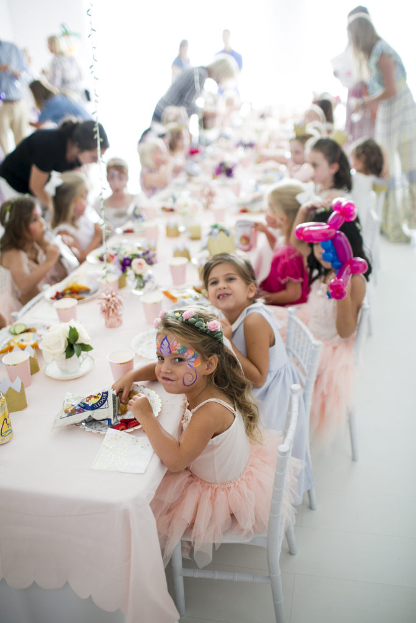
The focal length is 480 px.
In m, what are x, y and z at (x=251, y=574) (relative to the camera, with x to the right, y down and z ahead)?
(0.13, 0.80, 1.45)

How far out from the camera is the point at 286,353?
194cm

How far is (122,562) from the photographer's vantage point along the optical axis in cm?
120

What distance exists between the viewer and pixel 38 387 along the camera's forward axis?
5.10 feet

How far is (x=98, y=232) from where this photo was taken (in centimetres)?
313

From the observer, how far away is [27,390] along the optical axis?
1.54 meters

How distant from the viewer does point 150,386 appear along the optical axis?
1.55m

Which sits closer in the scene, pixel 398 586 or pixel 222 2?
pixel 398 586

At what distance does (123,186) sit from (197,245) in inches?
37.6

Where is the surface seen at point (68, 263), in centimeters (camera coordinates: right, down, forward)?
(-81, -28, 279)

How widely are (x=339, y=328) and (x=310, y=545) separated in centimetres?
86

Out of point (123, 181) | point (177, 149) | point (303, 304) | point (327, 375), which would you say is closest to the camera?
point (327, 375)

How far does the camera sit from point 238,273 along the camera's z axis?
1.81 meters

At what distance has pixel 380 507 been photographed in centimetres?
194

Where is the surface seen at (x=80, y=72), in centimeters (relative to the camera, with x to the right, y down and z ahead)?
(-151, -282, 564)

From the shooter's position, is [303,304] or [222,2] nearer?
[303,304]

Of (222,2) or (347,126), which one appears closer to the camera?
(347,126)

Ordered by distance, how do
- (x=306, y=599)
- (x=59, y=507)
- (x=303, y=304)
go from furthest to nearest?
1. (x=303, y=304)
2. (x=306, y=599)
3. (x=59, y=507)

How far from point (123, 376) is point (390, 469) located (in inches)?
52.4

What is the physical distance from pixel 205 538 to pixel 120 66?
7754mm

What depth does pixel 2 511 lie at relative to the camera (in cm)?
119

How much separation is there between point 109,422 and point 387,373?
1927 mm

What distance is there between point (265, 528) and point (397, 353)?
1863 mm
